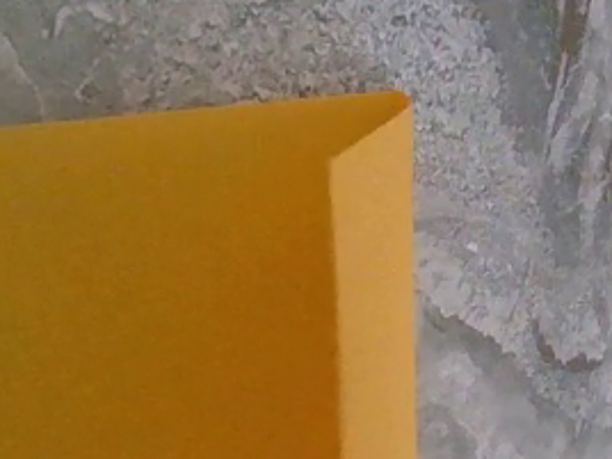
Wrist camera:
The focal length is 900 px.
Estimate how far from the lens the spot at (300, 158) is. about 12.4cm
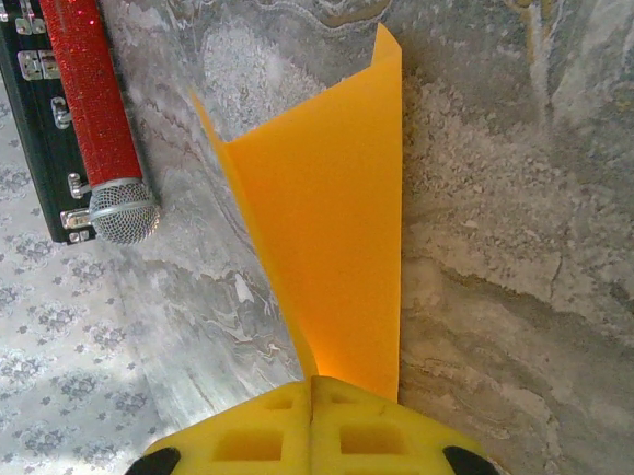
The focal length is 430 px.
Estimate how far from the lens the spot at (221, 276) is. about 26.7cm
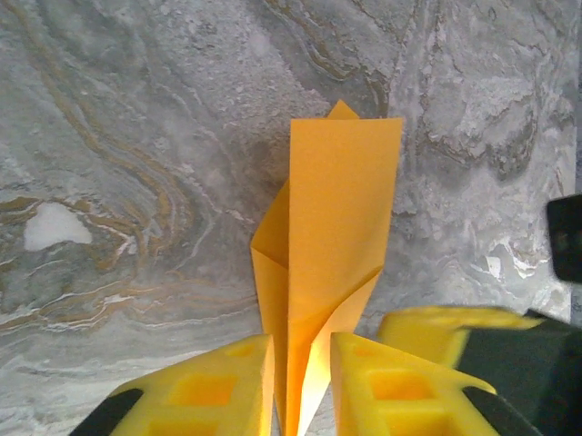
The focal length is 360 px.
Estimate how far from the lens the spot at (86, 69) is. about 13.9cm
